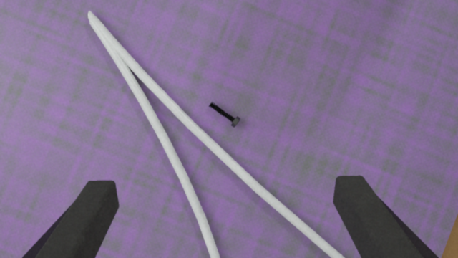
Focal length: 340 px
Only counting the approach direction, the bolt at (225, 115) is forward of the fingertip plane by 0.064m.
